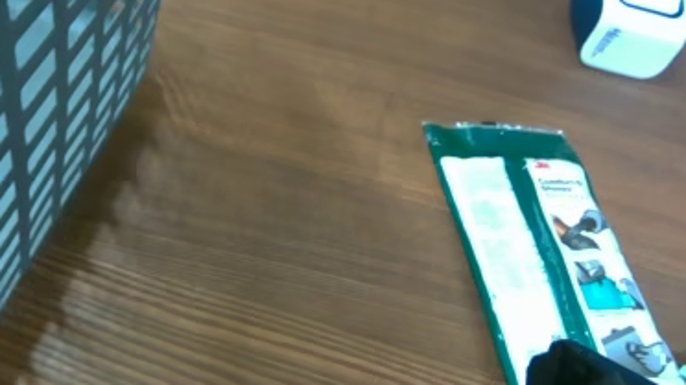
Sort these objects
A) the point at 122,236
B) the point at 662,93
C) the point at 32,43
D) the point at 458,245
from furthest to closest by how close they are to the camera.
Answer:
the point at 662,93
the point at 458,245
the point at 122,236
the point at 32,43

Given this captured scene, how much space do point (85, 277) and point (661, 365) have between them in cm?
39.0

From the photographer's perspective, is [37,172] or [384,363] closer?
[37,172]

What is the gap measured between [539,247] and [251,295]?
0.727 ft

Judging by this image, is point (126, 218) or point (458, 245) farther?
point (458, 245)

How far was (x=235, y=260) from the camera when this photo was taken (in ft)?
1.327

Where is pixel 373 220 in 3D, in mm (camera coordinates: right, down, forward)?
(21, 20, 457)

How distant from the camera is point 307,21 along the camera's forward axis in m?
0.561

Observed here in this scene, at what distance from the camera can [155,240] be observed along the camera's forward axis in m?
0.395

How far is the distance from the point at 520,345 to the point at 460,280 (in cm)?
5.8

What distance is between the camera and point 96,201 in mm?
396

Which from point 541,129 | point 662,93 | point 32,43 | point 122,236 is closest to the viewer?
point 32,43

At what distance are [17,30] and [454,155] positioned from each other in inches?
15.32

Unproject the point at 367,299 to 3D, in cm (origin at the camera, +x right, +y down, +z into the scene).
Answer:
(1.5, 7.3, 42.0)

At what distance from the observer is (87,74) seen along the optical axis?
27.9 centimetres

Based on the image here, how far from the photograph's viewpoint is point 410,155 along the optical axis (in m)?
0.505

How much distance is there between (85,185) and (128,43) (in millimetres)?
124

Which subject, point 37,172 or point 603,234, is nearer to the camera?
point 37,172

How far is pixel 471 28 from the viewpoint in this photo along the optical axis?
62.4 cm

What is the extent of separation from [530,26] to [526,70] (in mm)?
73

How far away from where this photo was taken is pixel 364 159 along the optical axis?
0.488 meters

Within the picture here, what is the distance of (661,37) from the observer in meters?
0.610

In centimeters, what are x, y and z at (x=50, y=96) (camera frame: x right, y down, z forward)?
(-13.4, -4.4, 25.8)
